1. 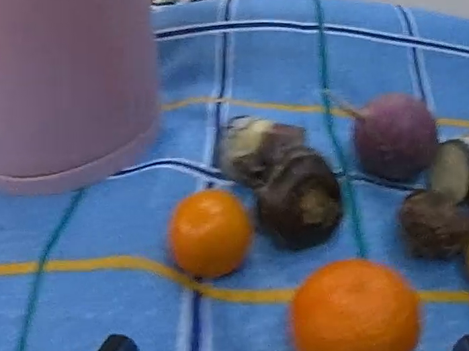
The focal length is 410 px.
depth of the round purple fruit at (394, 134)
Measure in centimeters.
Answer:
21.1
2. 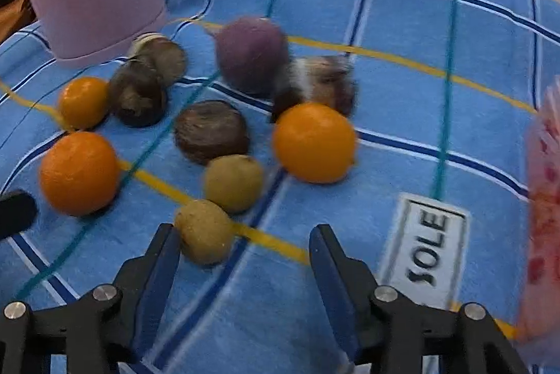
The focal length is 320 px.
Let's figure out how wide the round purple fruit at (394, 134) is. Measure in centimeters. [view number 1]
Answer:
4.8
